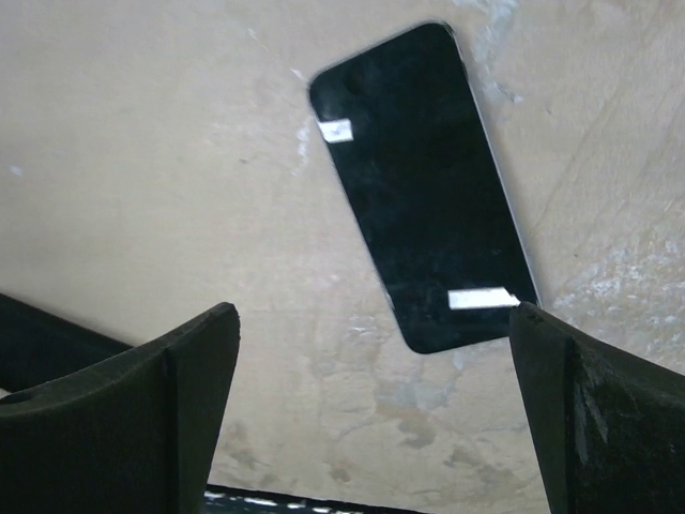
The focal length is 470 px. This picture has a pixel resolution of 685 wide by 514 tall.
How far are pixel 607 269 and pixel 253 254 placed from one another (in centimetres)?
17.9

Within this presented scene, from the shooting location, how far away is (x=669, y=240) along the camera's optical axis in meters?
0.190

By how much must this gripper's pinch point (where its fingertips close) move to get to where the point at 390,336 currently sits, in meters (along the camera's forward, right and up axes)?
(0.101, 0.016, -0.025)

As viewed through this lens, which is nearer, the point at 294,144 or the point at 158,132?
the point at 294,144

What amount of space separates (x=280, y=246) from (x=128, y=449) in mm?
171

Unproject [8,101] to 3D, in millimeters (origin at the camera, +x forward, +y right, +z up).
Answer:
(276, -188, 88)

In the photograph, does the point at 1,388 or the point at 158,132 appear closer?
the point at 158,132

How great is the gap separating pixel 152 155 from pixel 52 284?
0.127m

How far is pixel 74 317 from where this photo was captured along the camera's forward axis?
321mm

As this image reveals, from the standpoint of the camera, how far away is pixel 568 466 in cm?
9.9

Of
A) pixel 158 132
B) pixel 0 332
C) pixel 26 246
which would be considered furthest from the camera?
pixel 0 332

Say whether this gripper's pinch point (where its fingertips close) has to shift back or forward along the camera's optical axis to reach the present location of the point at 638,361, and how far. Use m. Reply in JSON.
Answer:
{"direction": "back", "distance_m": 0.058}

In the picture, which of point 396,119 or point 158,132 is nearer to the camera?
point 396,119

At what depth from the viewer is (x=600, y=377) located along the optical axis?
0.279ft

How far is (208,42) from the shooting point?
0.745 ft

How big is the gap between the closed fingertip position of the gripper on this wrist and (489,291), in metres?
0.086

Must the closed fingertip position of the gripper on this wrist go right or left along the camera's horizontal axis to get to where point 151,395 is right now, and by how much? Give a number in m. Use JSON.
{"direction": "left", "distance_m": 0.048}

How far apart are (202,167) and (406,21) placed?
12.6cm

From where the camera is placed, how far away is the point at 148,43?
237mm

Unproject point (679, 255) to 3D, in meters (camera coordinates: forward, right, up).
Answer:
(0.191, 0.147, 0.001)

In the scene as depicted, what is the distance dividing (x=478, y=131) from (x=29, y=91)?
0.803 ft

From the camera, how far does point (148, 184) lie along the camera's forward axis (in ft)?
0.872

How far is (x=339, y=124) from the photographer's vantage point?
0.215m

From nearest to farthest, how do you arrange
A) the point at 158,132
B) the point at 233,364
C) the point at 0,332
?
the point at 233,364
the point at 158,132
the point at 0,332

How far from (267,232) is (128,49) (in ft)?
0.371

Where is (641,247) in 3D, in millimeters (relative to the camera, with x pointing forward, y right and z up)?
(195, 132, 4)

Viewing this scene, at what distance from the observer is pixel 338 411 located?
0.914 feet
